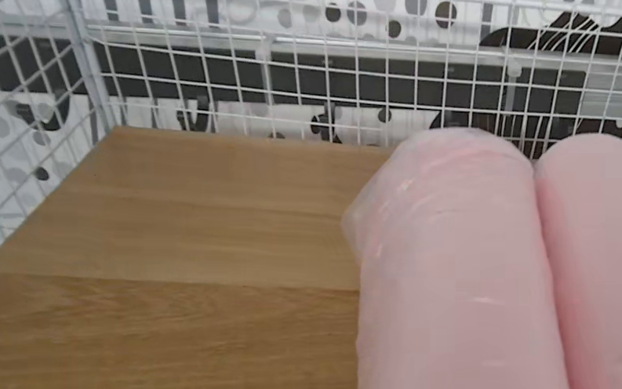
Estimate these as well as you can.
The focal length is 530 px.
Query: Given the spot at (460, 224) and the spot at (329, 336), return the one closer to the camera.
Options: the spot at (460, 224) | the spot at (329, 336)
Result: the spot at (460, 224)
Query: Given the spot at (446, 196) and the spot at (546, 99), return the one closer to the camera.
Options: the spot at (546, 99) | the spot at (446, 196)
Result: the spot at (446, 196)
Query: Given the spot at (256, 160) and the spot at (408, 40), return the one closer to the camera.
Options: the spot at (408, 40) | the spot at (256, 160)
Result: the spot at (256, 160)
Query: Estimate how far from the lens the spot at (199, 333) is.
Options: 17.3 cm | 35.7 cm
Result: 17.3 cm
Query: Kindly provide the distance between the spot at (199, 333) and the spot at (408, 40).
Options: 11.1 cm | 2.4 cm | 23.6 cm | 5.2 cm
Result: 23.6 cm
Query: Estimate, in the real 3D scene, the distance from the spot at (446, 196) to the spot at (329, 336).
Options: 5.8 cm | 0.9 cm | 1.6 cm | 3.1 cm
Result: 5.8 cm
